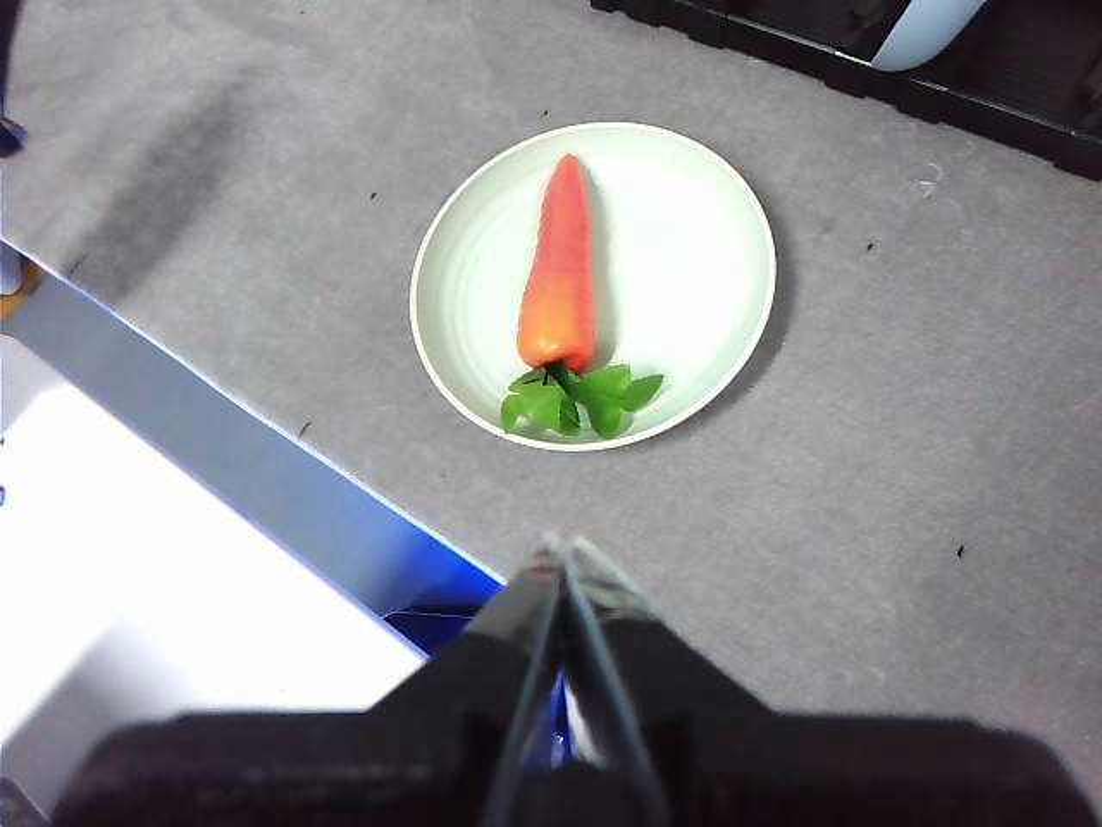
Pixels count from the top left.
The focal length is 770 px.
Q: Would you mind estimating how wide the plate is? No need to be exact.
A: Around 0.19 meters
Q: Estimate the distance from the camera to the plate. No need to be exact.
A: Around 0.43 meters
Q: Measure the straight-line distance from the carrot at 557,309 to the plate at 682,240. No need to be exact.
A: Around 0.09 meters
